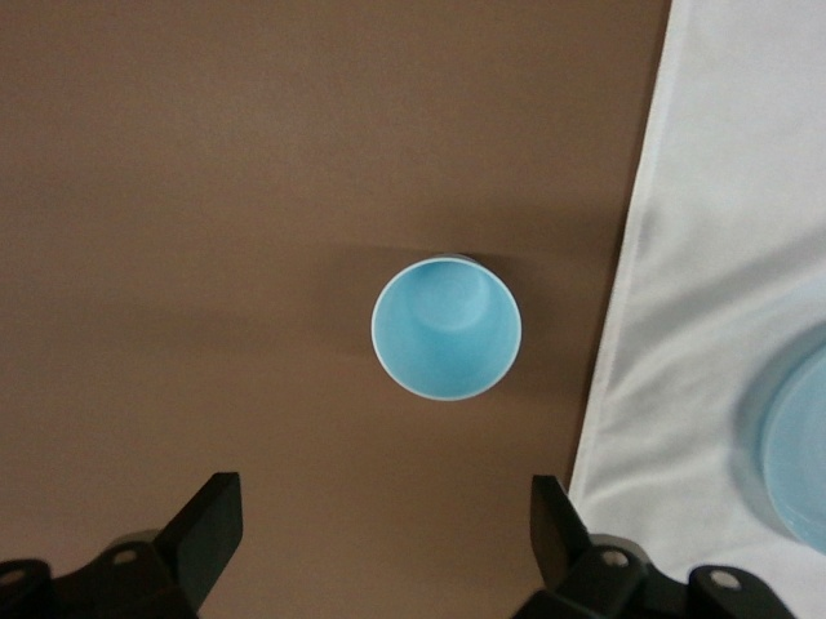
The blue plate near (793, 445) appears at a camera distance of 33.9 centimetres.
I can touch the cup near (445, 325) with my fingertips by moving 2.9 centimetres to the right, 4.0 centimetres up and 17.7 centimetres forward.
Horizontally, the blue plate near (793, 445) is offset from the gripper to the right.
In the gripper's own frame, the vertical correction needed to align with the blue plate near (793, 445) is 4.2 centimetres down.
